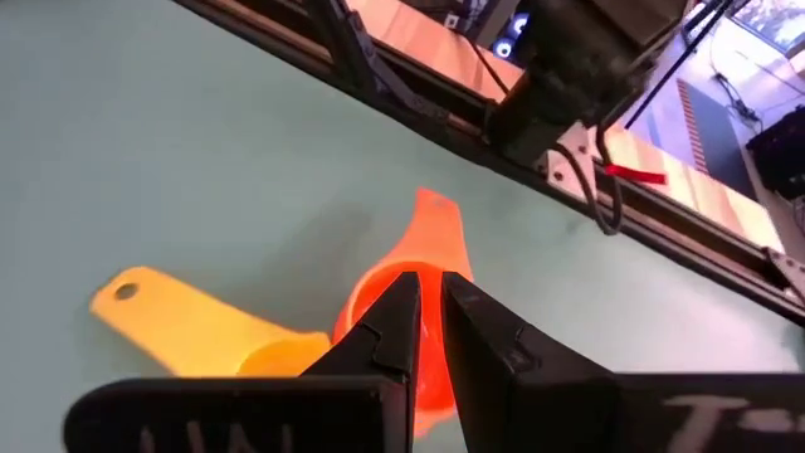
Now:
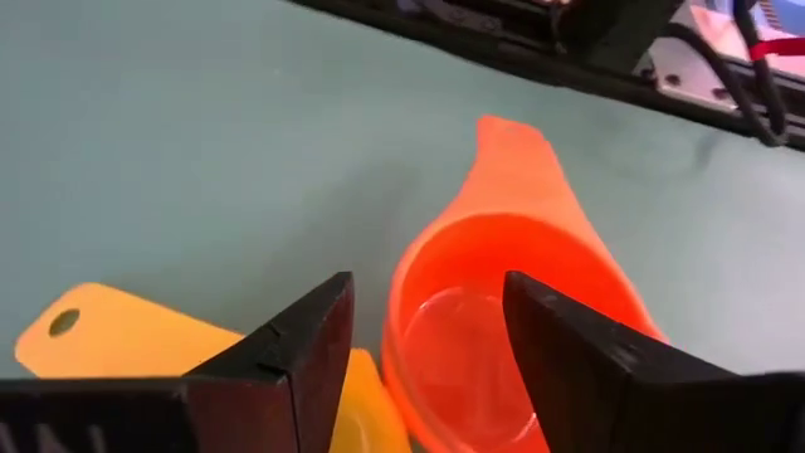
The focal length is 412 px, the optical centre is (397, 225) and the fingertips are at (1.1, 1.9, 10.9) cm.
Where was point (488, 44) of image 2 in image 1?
[436, 127]
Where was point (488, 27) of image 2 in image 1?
[439, 115]
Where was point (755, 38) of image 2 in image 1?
[608, 160]
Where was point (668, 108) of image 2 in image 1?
[551, 194]
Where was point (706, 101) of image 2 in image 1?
[575, 195]
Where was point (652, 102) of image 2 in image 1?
[541, 188]
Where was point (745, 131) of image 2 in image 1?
[598, 219]
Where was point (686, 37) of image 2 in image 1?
[566, 155]
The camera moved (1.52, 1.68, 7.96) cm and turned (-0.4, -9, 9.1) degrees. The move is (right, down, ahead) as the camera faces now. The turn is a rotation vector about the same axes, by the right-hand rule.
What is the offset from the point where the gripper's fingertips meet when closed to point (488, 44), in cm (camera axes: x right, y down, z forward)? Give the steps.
In image 1: (436, 127)
Lens distortion: small
Without the rotation = (436, 127) rotated by (0.4, 9, -9.1) degrees = (486, 111)
Shift in y = 111 - 44 = 67 px
Pixels from centre = 111 - 225 = -114 px
Depth = (focal length * move down - pixels from centre * move ahead) / shift = (412 * 1.68 - (-114) * 7.96) / 67 = (692.16 - (-907.44)) / 67 = 1599.6 / 67 = 23.9 cm
Right of the camera = (x - centre x) * depth / focal length = (488 - 397) * 23.9 / 412 = 5.3 cm
Down from the camera = (y - centre y) * depth / focal length = (44 - 225) * 23.9 / 412 = -10.5 cm
From the fingertips = (right, down, depth) - fingertips = (5.3, -10.5, 23.9) - (1.1, 1.9, 10.9) = (4.2, -12.4, 13.0) cm
Between the fingers? no
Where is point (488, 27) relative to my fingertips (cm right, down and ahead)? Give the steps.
In image 1: (439, 115)
Lens distortion: small
Without the rotation = (439, 115) rotated by (0.4, 9, -9.1) degrees = (487, 98)
Shift in y = 98 - 27 = 71 px
Pixels from centre = 98 - 225 = -127 px
Depth = (focal length * move down - pixels from centre * move ahead) / shift = (412 * 1.68 - (-127) * 7.96) / 71 = (692.16 - (-1010.92)) / 71 = 1703.08 / 71 = 24.0 cm
Right of the camera = (x - centre x) * depth / focal length = (488 - 397) * 24.0 / 412 = 5.3 cm
Down from the camera = (y - centre y) * depth / focal length = (27 - 225) * 24.0 / 412 = -11.5 cm
From the fingertips = (right, down, depth) - fingertips = (5.3, -11.5, 24.0) - (1.1, 1.9, 10.9) = (4.2, -13.4, 13.1) cm
Between the fingers? no
